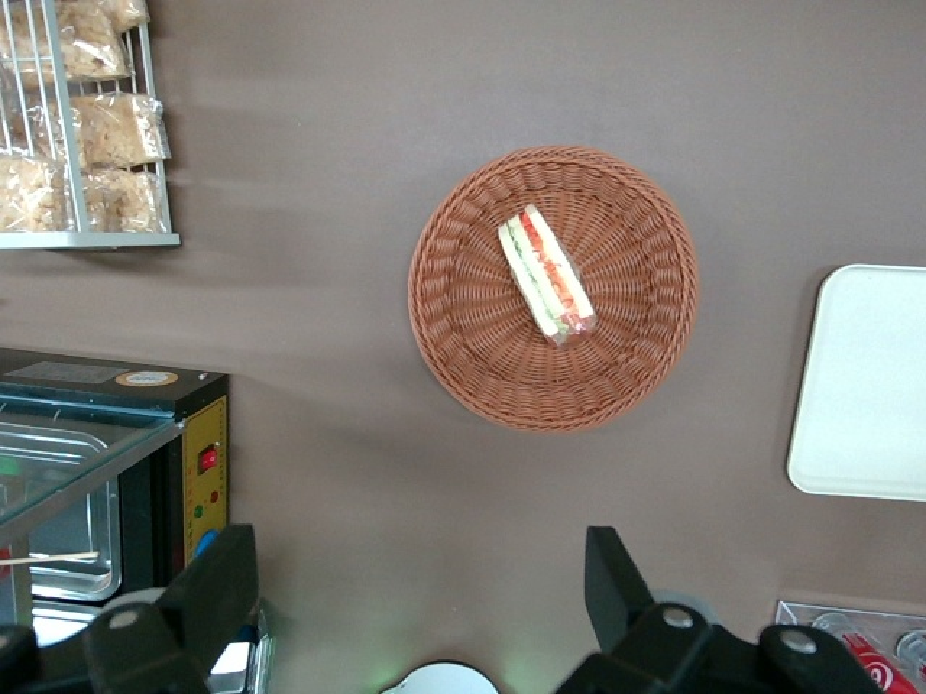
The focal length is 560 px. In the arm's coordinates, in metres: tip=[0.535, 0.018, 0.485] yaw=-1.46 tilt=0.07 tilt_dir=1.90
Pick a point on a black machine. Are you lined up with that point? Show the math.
Black machine: pixel (102, 477)
Going straight down, the gripper lands at: (483, 324)
Offset right in the picture ≈ -0.298 m
Offset up in the picture ≈ -0.096 m
Picture right, in the arm's axes = (cos(yaw), sin(yaw)) = (cos(-1.46), sin(-1.46)) = (0.111, -0.994)
Picture up, in the arm's axes = (-sin(yaw), cos(yaw)) = (0.994, 0.111)
Move = offset right × picture right + offset up × picture up = -0.298 × (0.111, -0.994) + (-0.096) × (0.994, 0.111) = (-0.129, 0.286) m
Target = tip + move = (0.535, 0.018) + (-0.129, 0.286) = (0.406, 0.304) m
Length of the move = √((-0.129)² + 0.286²) = 0.314 m
Lined up (within 0.02 m)? 0.314 ≥ 0.02, so no
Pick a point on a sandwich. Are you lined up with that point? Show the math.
Sandwich: pixel (547, 275)
Going straight down, the gripper lands at: (483, 324)
Offset right in the picture ≈ 0.064 m
Offset up in the picture ≈ 0.057 m
Picture right, in the arm's axes = (cos(yaw), sin(yaw)) = (cos(-1.46), sin(-1.46)) = (0.111, -0.994)
Picture up, in the arm's axes = (-sin(yaw), cos(yaw)) = (0.994, 0.111)
Move = offset right × picture right + offset up × picture up = 0.064 × (0.111, -0.994) + 0.057 × (0.994, 0.111) = (0.064, -0.057) m
Target = tip + move = (0.535, 0.018) + (0.064, -0.057) = (0.599, -0.039) m
Length of the move = √(0.064² + (-0.057)²) = 0.086 m
Lined up (within 0.02 m)? 0.086 ≥ 0.02, so no
